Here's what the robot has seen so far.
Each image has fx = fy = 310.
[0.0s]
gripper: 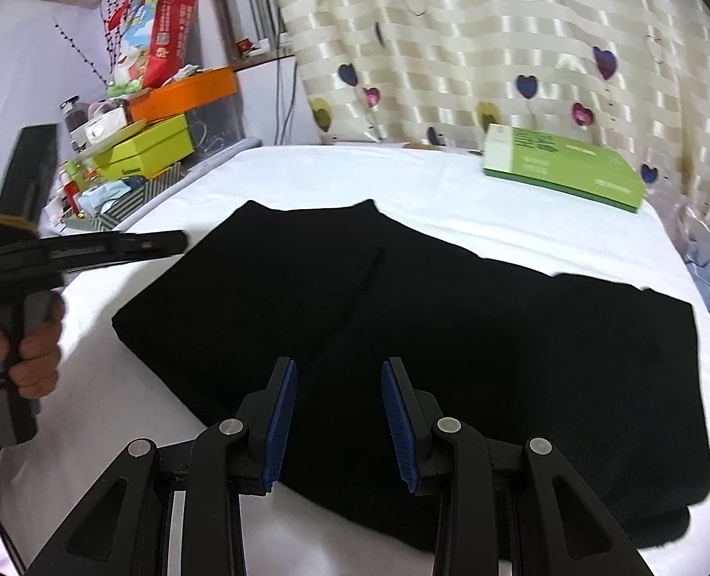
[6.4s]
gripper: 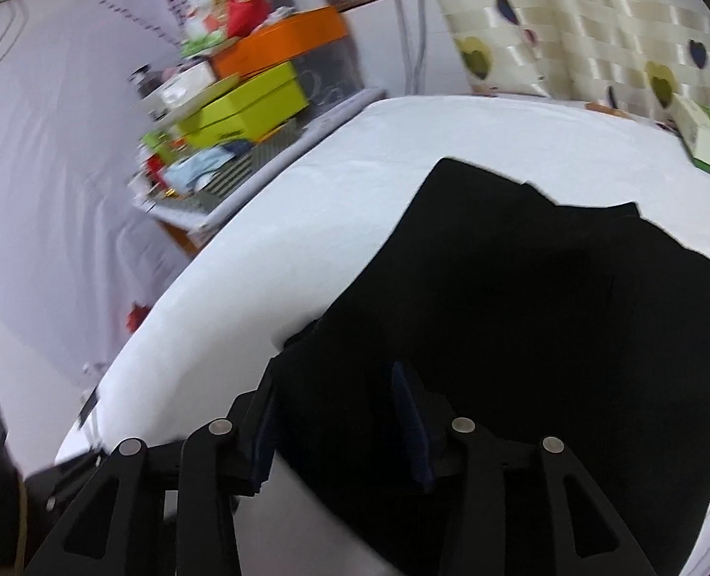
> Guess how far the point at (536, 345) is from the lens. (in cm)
12.2
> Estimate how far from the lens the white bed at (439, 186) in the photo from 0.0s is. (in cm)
35.0
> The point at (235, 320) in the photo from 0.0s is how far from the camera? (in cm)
20.9
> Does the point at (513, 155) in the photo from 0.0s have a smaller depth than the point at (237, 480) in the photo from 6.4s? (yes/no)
no
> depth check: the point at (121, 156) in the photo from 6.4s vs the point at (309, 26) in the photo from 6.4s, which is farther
point at (121, 156) in the photo from 6.4s
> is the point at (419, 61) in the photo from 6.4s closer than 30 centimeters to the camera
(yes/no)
no
